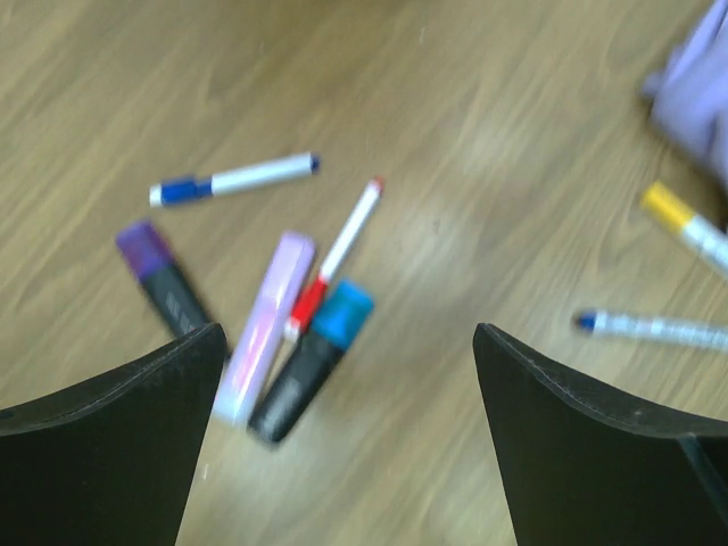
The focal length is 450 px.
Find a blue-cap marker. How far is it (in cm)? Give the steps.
Position in the image: (180, 190)
Endpoints: (149, 196), (319, 161)
Apparent size = √((319 − 149)² + (196 − 161)²) = 174 px
Real size ≈ 11.4 cm
Depth = focal length × real size / apparent size = 450 × 11.4 / 174 = 29.5 cm
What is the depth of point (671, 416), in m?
0.07
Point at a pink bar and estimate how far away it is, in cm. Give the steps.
Position in the image: (254, 355)
Endpoints: (227, 419), (303, 235)
Apparent size = √((303 − 227)² + (419 − 235)²) = 199 px
Real size ≈ 11.9 cm
Depth = focal length × real size / apparent size = 450 × 11.9 / 199 = 26.9 cm
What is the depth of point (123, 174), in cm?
30.6
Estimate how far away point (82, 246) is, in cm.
29.8
